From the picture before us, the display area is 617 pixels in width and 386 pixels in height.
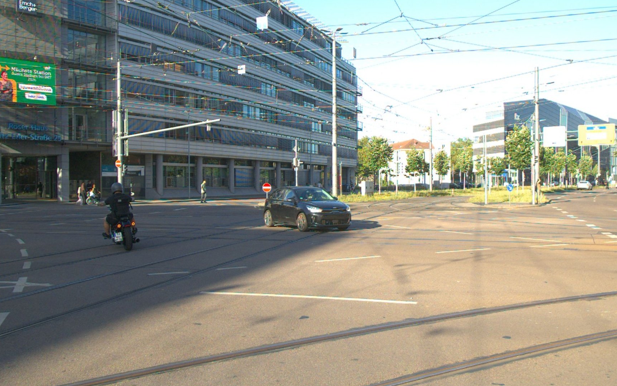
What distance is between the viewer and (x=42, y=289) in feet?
29.4

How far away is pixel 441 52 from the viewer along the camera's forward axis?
18.2 meters

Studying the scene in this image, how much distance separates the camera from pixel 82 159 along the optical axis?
181ft

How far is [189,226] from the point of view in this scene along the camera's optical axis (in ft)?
72.9

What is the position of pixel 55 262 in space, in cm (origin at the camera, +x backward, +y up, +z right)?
(-1205, -135, -518)

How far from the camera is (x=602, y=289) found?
8.23 m

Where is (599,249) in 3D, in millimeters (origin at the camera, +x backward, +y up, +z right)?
(-13076, -1216, 6622)

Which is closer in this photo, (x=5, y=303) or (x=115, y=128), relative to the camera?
(x=5, y=303)

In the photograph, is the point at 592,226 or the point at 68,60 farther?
the point at 68,60

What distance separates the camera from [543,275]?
9.44m

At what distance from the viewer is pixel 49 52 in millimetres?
48480

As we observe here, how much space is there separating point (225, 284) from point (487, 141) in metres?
34.0

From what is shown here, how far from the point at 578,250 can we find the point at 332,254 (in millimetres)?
5491

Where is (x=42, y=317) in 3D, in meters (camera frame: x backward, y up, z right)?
(-6.97, -1.40, -3.14)

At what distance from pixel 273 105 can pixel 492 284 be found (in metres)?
68.7

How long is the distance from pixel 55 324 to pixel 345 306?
11.0 feet

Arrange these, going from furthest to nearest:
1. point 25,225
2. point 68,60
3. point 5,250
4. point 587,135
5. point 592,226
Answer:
point 587,135 > point 68,60 > point 25,225 > point 592,226 > point 5,250

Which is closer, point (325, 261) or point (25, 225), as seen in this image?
point (325, 261)

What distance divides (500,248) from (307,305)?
760 cm

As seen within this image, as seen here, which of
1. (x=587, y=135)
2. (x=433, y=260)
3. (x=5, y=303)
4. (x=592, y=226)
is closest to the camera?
(x=5, y=303)

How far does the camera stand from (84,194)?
158 feet

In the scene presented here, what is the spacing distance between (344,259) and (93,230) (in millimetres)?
12180

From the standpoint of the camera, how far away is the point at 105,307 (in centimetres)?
756
